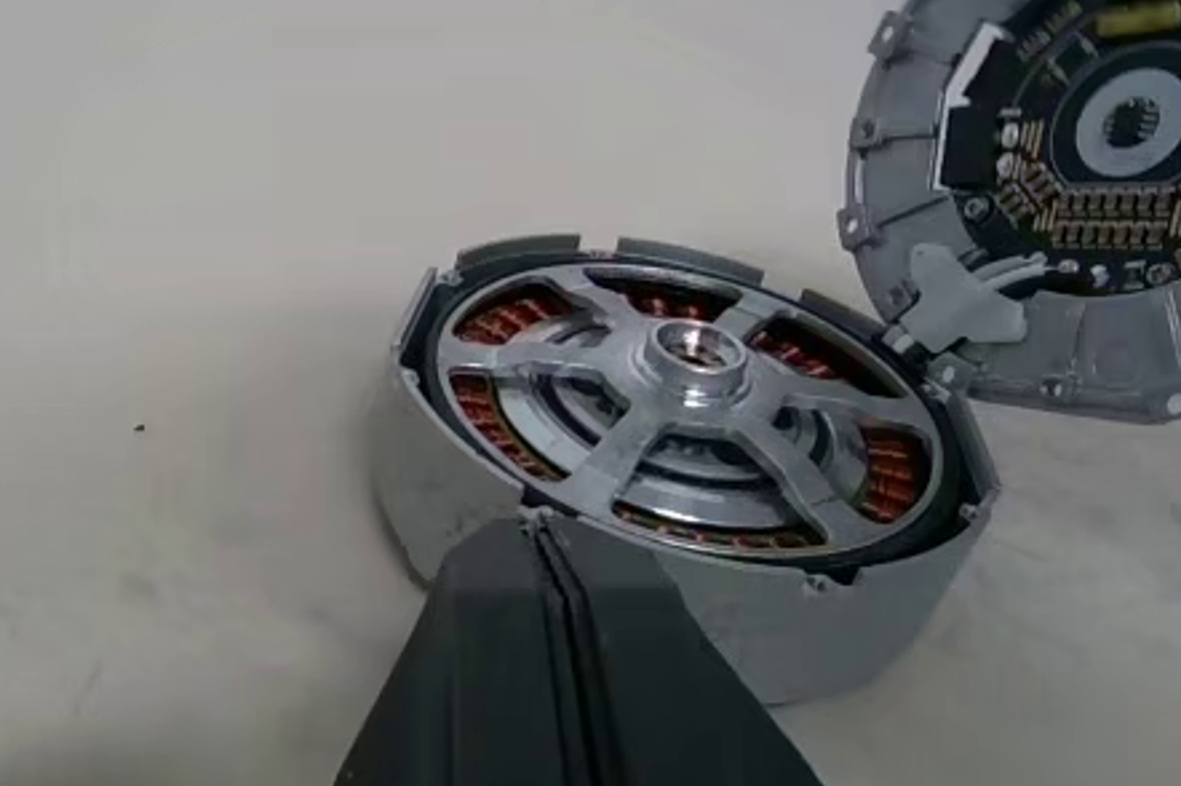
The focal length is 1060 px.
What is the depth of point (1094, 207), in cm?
15.6
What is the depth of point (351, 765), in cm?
7.2
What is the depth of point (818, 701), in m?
0.155
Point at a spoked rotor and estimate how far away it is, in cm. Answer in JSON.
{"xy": [685, 380], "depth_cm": 15.7}
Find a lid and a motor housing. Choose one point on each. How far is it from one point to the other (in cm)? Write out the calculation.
Lid: pixel (1099, 140), depth ≈ 15.3 cm
Motor housing: pixel (792, 621), depth ≈ 13.8 cm
Gap across the image ≈ 8.6 cm
Depth gap = 15.3 − 13.8 = 1.5 cm
Straight-line distance = √(gap across the image² + depth gap²) = √(8.6² + 1.5²) = 8.7 cm
